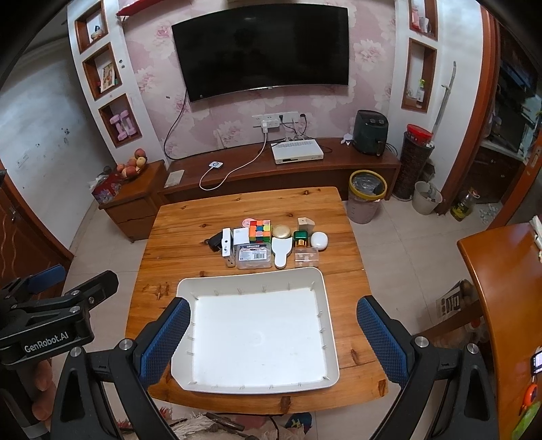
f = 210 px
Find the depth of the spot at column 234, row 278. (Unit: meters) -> Maybe 0.425 m.
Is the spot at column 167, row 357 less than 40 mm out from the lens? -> no
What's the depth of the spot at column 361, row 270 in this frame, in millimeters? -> 495 mm from the camera.
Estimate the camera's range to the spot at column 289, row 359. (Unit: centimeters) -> I'd estimate 38.3 cm.
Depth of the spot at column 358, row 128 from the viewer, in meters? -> The depth is 1.213 m.
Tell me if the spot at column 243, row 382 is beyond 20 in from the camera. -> no
